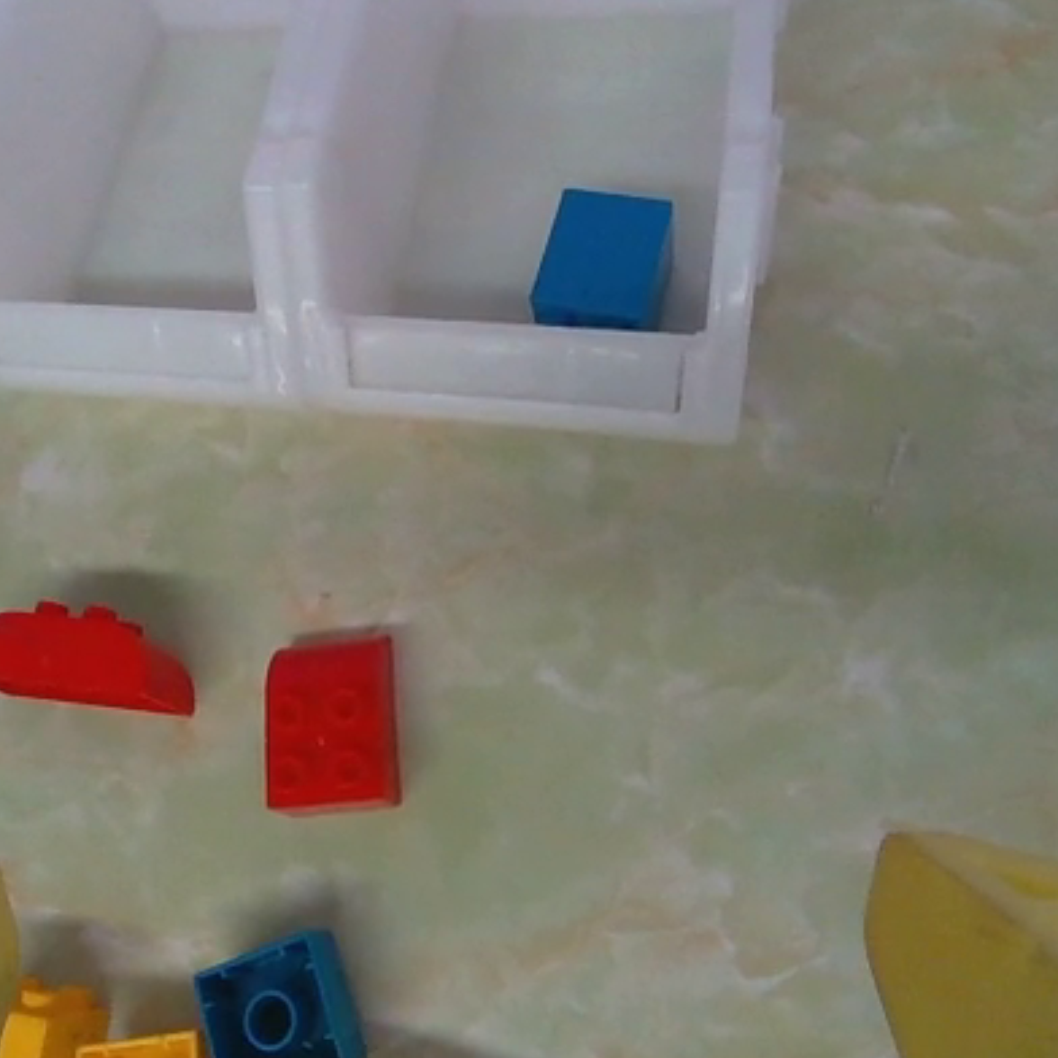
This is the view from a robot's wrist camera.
(1) What horizontal direction, left or right, takes the red brick at 333,721 to the red arched lego at 74,662 in this picture?
Solution: Left.
(2) Which direction, right or left, gets the red arched lego at 74,662 over to the upturned blue brick at 276,1018?
Solution: Right.
(3) Would a finger opening of 2 cm be too small for the red brick at 333,721? (Y/N)
Solution: Y.
(4) To place the red brick at 333,721 at the upturned blue brick at 276,1018, would a person move it down or up in the picture?
Solution: Down.
